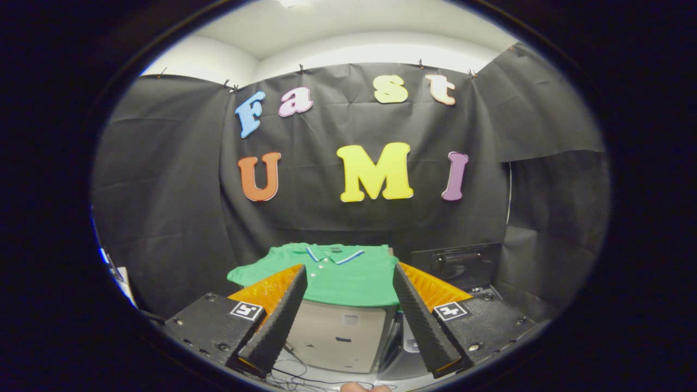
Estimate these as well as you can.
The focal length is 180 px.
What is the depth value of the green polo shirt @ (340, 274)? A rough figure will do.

approximately 0.38 m

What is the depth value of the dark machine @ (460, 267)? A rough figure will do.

approximately 0.47 m

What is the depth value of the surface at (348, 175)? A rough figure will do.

approximately 0.84 m

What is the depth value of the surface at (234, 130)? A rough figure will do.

approximately 0.87 m

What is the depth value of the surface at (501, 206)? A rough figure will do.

approximately 0.71 m

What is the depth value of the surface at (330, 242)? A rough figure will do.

approximately 0.91 m

